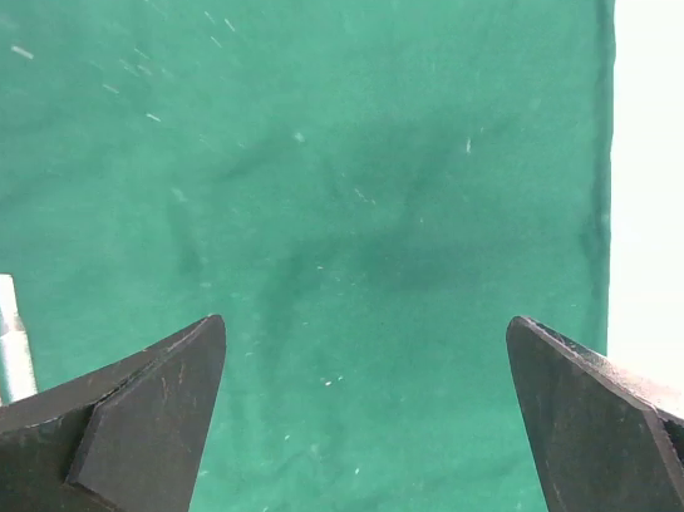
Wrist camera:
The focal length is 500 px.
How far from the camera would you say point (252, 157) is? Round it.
22cm.
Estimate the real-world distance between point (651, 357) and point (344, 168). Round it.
17cm.
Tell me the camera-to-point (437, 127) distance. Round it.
20cm.
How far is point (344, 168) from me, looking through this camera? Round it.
21cm.
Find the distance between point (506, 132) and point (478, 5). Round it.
5cm.
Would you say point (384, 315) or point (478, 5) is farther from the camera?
Point (384, 315).
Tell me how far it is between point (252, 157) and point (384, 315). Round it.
9cm.
